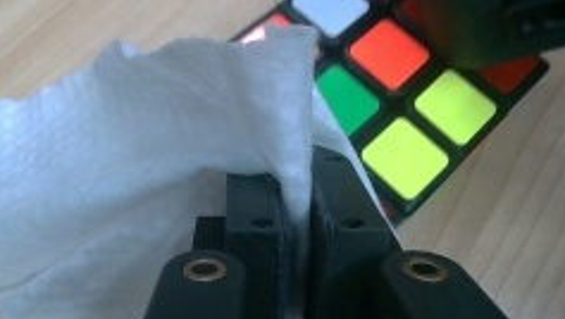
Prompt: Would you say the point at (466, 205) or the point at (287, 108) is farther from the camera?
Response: point at (466, 205)

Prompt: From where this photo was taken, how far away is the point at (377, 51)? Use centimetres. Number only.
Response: 12.1

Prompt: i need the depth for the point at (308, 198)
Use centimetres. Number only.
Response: 7.6

